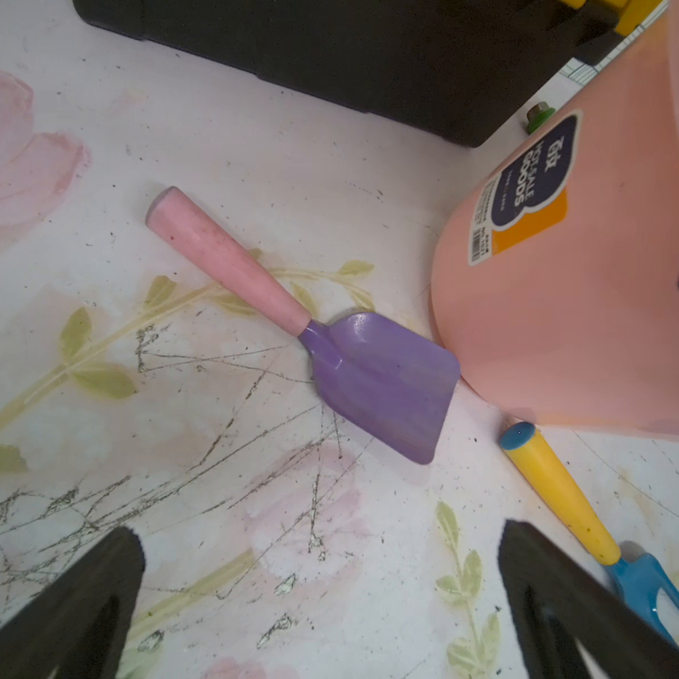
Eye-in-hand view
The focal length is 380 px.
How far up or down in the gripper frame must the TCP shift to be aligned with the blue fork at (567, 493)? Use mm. 111 millimeters down.
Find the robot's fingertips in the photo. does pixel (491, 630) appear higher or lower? Lower.
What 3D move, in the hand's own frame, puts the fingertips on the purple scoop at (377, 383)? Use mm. 35 millimeters right, 46 millimeters down, 135 millimeters forward.
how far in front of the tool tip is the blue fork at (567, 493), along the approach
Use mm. 113 millimeters.
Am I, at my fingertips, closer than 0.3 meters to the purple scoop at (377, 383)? Yep.
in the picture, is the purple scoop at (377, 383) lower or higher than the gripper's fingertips Higher.
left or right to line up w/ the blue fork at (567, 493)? Right.
